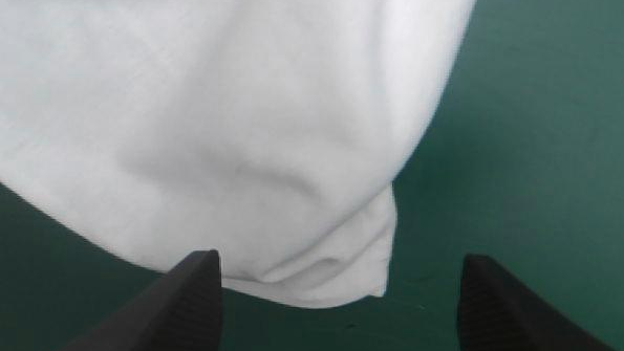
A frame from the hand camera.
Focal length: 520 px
Should a rope on the T-shirt at x=209, y=85 be pulled leftwards to centre it in the frame?
(A) no
(B) yes
(A)
Would turning the camera right swing it toward or away from the T-shirt at x=209, y=85?
(A) toward
(B) away from
(B)
